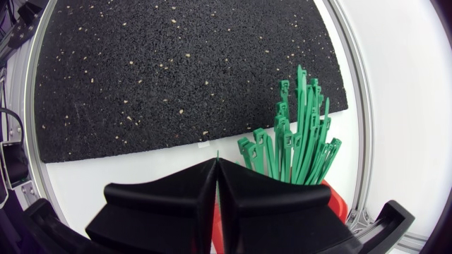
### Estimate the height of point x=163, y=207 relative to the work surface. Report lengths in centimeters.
16.0 cm.

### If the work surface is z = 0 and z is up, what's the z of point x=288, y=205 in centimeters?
16.8 cm.

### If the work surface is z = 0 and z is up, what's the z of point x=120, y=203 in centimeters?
15.7 cm.

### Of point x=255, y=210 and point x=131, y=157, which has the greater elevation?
Point x=255, y=210.

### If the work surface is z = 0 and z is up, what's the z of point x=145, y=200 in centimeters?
15.9 cm.

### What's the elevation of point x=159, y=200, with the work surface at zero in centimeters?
16.0 cm.

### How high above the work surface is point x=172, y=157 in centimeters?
0.0 cm.

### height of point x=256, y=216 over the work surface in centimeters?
16.6 cm.

